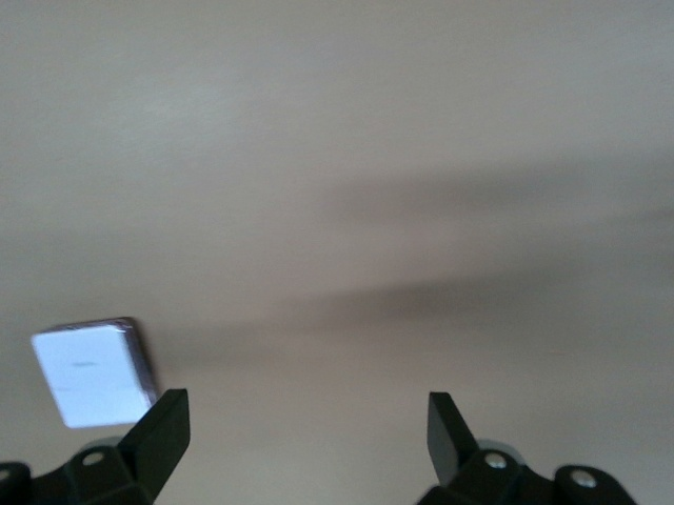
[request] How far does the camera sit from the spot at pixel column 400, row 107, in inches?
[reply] Depth: 10.7 inches.
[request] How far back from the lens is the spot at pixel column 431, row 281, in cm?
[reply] Looks like 30.2 centimetres.
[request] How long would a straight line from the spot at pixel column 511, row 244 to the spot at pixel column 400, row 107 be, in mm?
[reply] Estimated: 125 millimetres.
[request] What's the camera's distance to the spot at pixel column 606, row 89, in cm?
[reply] 26.3 centimetres from the camera.
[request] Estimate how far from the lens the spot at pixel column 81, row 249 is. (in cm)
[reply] Roughly 30.7 centimetres from the viewpoint.
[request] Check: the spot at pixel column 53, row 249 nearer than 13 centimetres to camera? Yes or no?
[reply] no
